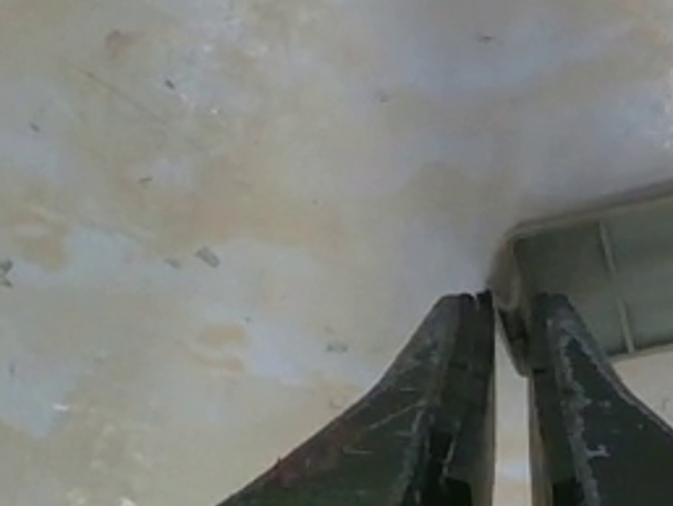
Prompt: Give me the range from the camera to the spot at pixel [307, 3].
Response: 140 mm.

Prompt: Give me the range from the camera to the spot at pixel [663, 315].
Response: 154 mm.

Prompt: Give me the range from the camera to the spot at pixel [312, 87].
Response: 146 mm.

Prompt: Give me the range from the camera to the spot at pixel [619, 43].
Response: 137 mm.

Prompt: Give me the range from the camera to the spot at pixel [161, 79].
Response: 148 mm.

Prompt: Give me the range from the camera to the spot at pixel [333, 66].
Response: 144 mm.

